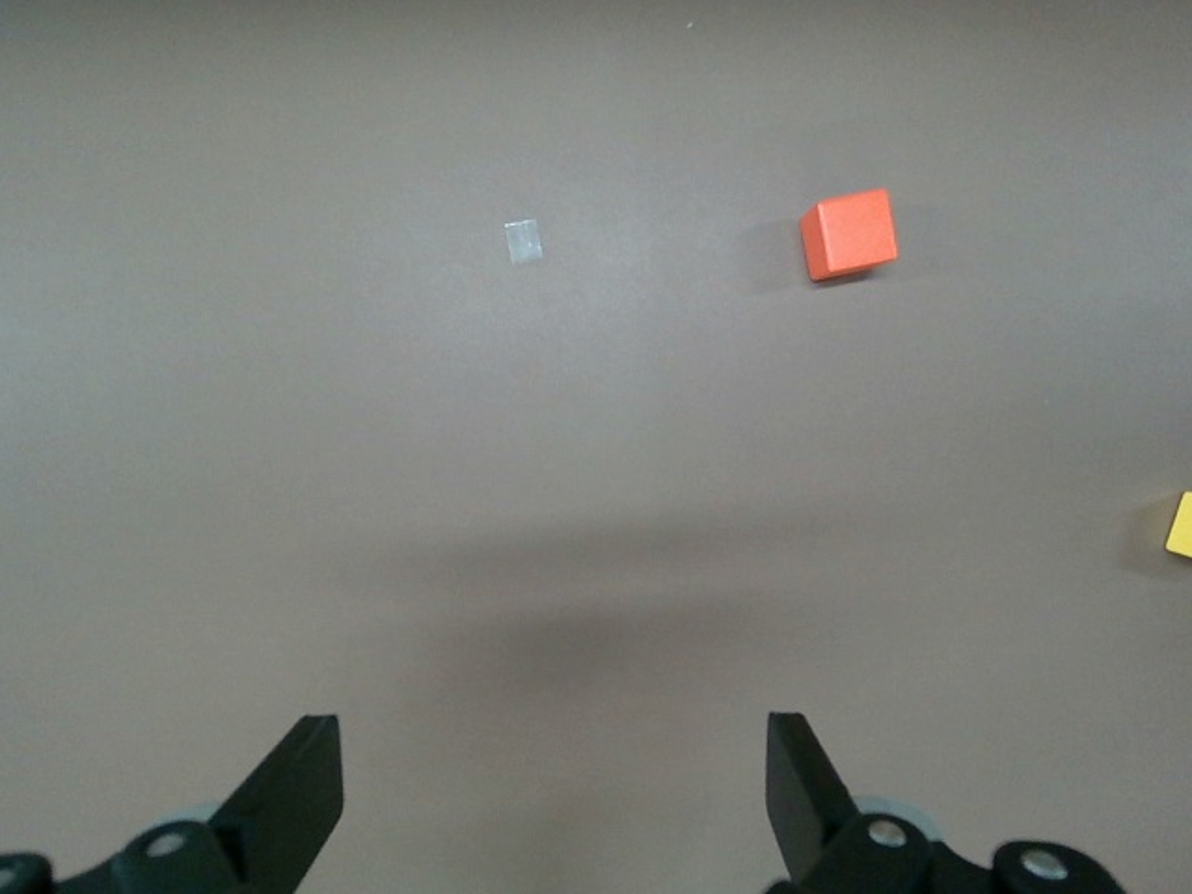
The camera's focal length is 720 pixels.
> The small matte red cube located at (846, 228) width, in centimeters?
6.2
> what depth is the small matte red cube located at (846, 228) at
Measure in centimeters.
50.1
